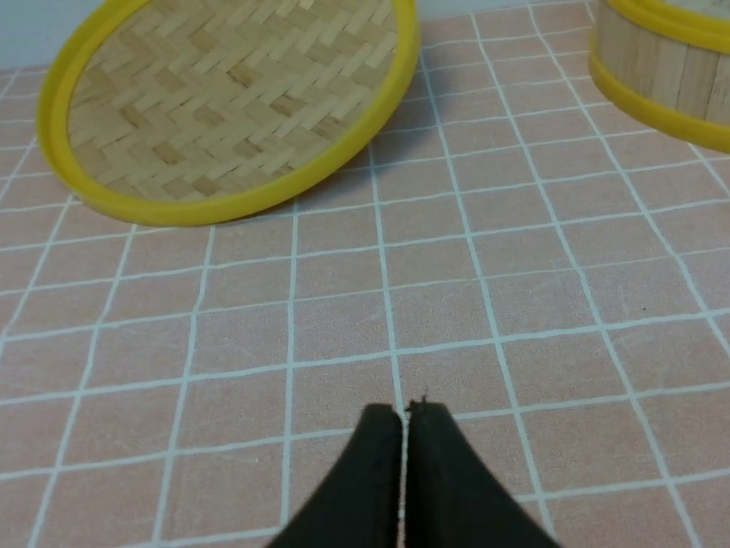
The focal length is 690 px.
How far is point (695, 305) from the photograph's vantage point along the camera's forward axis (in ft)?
1.02

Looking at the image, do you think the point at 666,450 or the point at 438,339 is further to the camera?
the point at 438,339

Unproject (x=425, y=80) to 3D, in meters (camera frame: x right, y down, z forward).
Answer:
(0.044, -0.142, 0.505)

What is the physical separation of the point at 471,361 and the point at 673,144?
211 mm

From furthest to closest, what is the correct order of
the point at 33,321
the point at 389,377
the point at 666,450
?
the point at 33,321
the point at 389,377
the point at 666,450

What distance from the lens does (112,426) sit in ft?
0.98

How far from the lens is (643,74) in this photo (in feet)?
1.37

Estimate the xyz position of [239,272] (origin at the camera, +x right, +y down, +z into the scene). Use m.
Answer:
(-0.067, -0.001, 0.366)

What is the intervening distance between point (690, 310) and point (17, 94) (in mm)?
521

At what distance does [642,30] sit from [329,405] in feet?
0.95

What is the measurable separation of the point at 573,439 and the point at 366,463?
197 mm

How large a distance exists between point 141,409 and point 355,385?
94 millimetres

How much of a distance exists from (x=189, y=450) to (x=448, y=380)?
11.2 centimetres

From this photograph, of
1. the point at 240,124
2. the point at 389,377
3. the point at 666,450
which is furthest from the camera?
the point at 240,124

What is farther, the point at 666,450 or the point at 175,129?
the point at 175,129

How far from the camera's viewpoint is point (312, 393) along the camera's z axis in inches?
11.78

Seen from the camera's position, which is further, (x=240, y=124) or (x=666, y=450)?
(x=240, y=124)

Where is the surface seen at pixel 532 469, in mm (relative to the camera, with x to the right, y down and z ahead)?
(64, 75, 259)

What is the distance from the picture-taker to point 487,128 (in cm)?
44.8

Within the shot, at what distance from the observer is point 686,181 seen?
1.253 ft

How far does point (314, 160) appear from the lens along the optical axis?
39.1 cm

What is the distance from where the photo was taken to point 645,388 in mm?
280

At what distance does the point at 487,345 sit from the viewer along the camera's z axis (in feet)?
1.01
